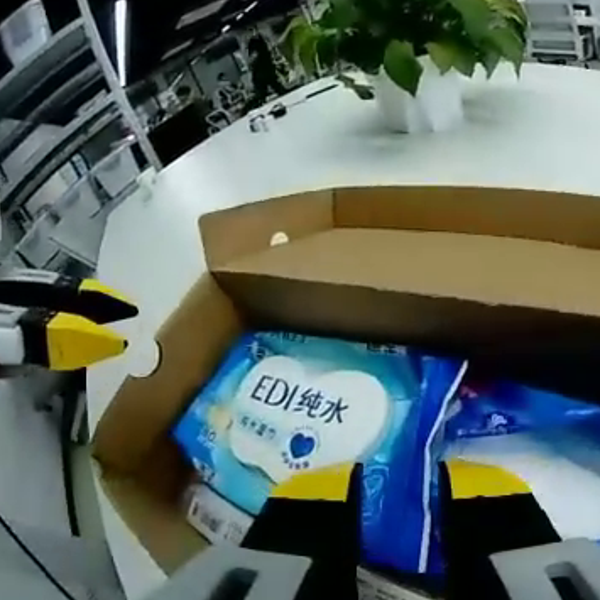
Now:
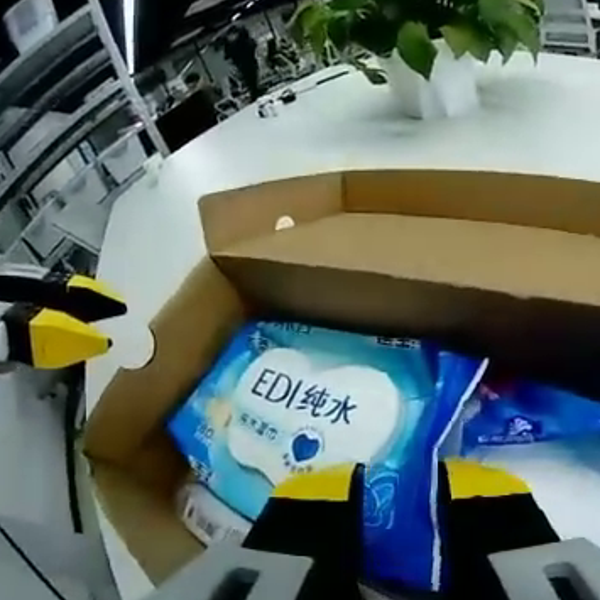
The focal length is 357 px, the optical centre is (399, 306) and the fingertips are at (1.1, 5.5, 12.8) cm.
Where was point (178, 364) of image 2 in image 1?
[181, 373]
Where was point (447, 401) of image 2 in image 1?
[431, 400]
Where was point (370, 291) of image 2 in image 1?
[359, 302]
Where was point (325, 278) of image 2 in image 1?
[316, 291]
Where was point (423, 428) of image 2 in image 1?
[410, 425]
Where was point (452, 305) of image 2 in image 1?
[433, 313]
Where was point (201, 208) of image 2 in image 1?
[201, 225]
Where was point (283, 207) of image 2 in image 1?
[277, 223]
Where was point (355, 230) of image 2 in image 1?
[345, 245]
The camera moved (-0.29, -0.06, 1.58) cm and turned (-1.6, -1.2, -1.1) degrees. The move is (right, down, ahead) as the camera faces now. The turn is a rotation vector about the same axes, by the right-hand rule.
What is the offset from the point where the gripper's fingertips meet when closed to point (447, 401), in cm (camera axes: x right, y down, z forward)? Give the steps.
In image 1: (431, 400)
Lens distortion: too large to triangulate
Estimated depth ≈ 13.6 cm
Right of the camera = (x - centre x) · depth / focal length = (447 - 399) · 13.6 / 357 = 1.8 cm
Down from the camera = (y - centre y) · depth / focal length = (401 - 306) · 13.6 / 357 = 3.6 cm
From the fingertips = (right, down, depth) - fingertips = (1.8, 3.6, 13.6) - (1.1, 5.5, 12.8) = (0.7, -1.9, 0.8) cm
Is that point where the fingertips would close? maybe
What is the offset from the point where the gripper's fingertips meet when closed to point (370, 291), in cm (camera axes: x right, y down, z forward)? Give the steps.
In image 1: (359, 302)
Lens distortion: small
With the camera's turn undone = (359, 302) rotated by (1.6, 1.2, 1.1) degrees = (367, 291)
Shift in x = 367 - 370 = -3 px, too small to triangulate
Estimated depth ≈ 15.7 cm
Right of the camera = (x - centre x) · depth / focal length = (370 - 399) · 15.7 / 357 = -1.3 cm
Down from the camera = (y - centre y) · depth / focal length = (291 - 306) · 15.7 / 357 = -0.7 cm
From the fingertips = (right, down, depth) - fingertips = (-1.3, -0.7, 15.7) - (1.1, 5.5, 12.8) = (-2.4, -6.2, 2.9) cm
Is that point where the fingertips would close? no
